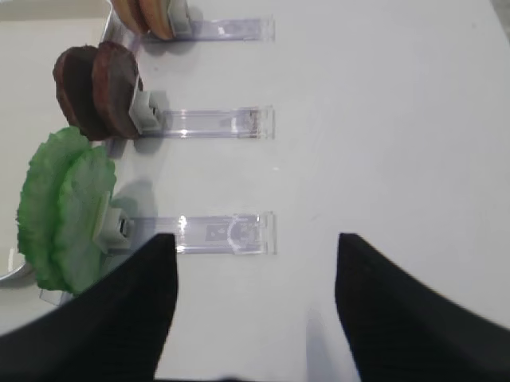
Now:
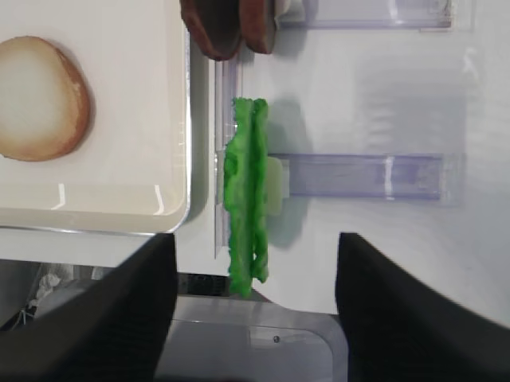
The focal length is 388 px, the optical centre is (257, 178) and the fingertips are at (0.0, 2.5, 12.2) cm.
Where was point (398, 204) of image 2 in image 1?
[226, 258]
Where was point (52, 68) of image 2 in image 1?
out of view
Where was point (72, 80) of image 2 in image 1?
out of view
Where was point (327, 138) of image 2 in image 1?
[171, 208]
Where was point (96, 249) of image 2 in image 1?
out of view
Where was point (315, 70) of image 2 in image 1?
[166, 162]
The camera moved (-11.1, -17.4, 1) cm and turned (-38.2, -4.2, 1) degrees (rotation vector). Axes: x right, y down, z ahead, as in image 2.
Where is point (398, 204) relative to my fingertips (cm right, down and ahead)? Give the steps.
Same point in image 1: (226, 258)
Lens distortion: small
Corrected for the turn = (226, 258) rotated by (38.2, 4.2, -1) degrees = (253, -15)
Shift in y = -15 - 204 = -219 px
Pixels from centre = -15 - 178 = -193 px
Depth = (focal length * move down - pixels from centre * move ahead) / shift = (388 * (-17.4) - (-193) * 1) / (-219) = (-6751.2 - (-193)) / (-219) = -6558.2 / (-219) = 29.9 cm
Right of the camera = (x - centre x) * depth / focal length = (398 - 257) * 29.9 / 388 = 10.9 cm
Down from the camera = (y - centre y) * depth / focal length = (204 - 178) * 29.9 / 388 = 2.0 cm
Offset = (right, down, depth) - fingertips = (10.9, 2.0, 29.9) - (0.0, 2.5, 12.2) = (10.9, -0.5, 17.7) cm
Between the fingers? no
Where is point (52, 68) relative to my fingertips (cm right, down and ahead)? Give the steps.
Same point in image 1: out of view, so can't triangulate
Estimated depth: about 29.8 cm
Right of the camera: about -15.6 cm
Down from the camera: about -8.4 cm
Offset = (right, down, depth) - fingertips = (-15.6, -8.4, 29.8) - (0.0, 2.5, 12.2) = (-15.6, -10.9, 17.6) cm
Between the fingers? no
